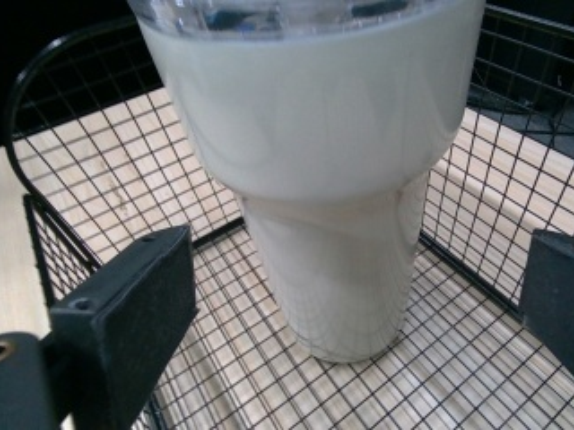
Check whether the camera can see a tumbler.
Yes
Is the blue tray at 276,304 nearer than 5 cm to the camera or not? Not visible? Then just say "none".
none
